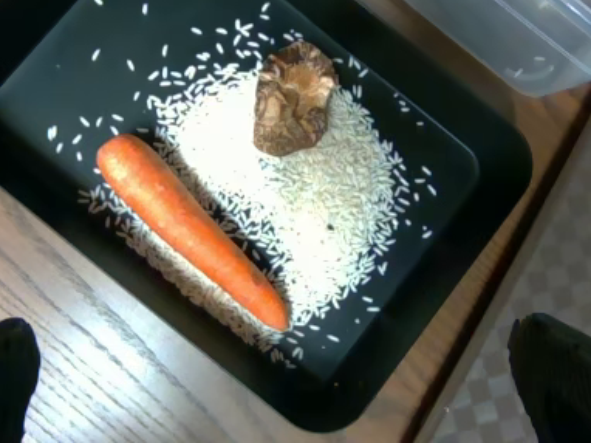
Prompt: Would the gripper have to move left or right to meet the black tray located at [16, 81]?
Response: left

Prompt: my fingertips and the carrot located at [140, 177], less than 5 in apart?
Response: No

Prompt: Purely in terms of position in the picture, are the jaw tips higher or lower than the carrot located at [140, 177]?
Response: Lower

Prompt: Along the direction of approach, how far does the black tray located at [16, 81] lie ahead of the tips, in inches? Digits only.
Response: 8.1

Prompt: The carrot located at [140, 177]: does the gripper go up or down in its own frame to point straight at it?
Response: down

